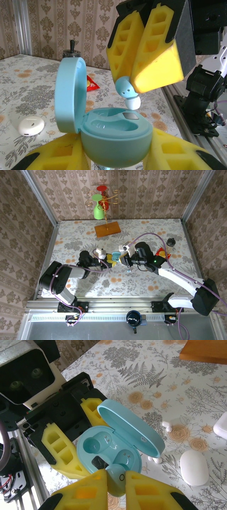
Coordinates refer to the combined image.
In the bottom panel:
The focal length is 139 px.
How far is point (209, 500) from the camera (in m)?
0.223
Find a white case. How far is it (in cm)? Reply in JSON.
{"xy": [193, 467], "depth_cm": 22.9}
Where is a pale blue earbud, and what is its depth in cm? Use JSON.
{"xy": [119, 476], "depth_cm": 8.6}
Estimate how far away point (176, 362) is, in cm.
38.8
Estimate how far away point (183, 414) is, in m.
0.308
